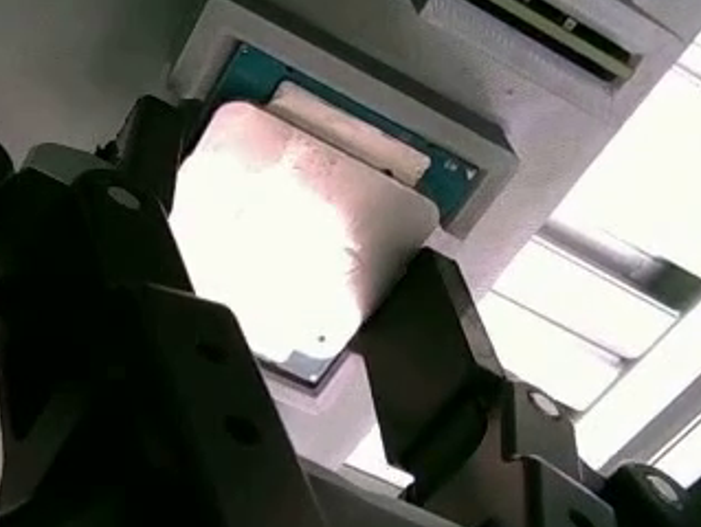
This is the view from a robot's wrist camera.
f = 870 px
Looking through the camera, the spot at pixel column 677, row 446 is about 210 millimeters away.
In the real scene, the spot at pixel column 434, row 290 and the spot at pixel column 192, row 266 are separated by 42 millimeters, point to point.
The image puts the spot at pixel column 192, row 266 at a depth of 152 millimeters.
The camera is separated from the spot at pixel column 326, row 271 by 156 millimeters.
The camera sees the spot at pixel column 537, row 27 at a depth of 125 millimeters.
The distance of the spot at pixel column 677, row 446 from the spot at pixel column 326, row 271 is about 104 millimeters.
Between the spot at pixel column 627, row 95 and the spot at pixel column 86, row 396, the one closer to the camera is the spot at pixel column 86, row 396.
